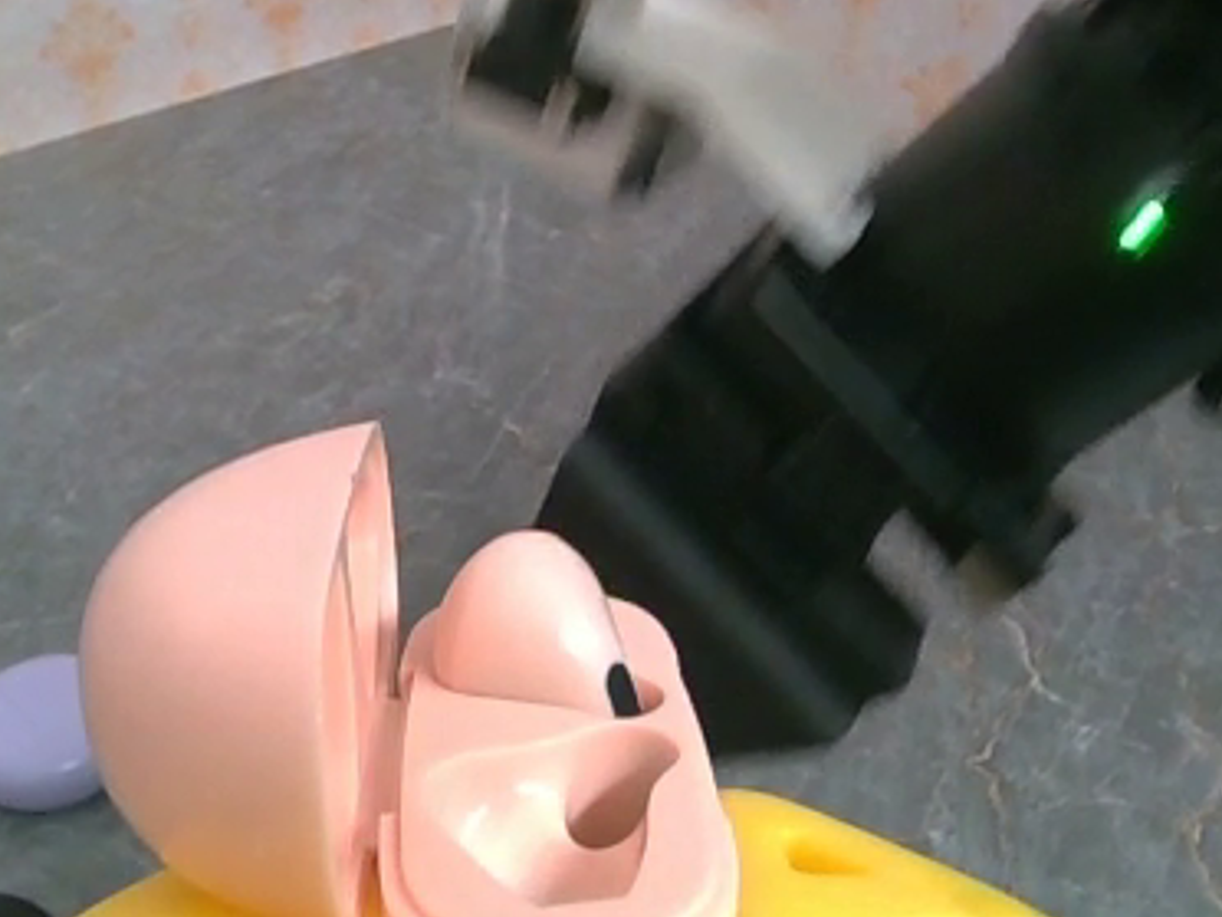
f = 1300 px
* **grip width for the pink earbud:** 12 millimeters
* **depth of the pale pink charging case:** 77 millimeters
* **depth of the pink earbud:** 88 millimeters
